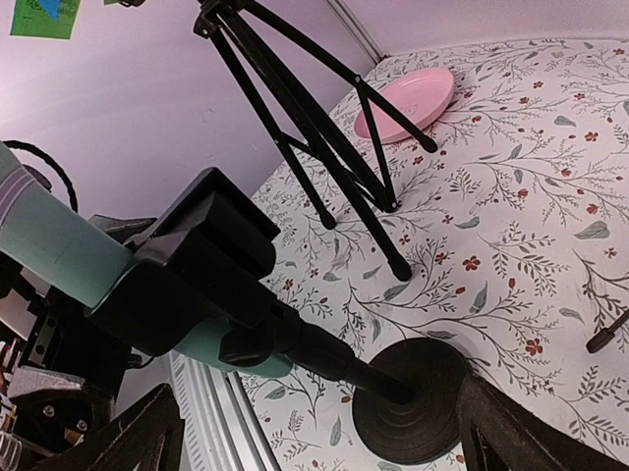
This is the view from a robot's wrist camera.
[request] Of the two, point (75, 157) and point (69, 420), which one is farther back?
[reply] point (75, 157)
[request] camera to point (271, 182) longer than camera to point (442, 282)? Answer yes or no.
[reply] yes
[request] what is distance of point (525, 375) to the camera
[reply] 19.9 centimetres
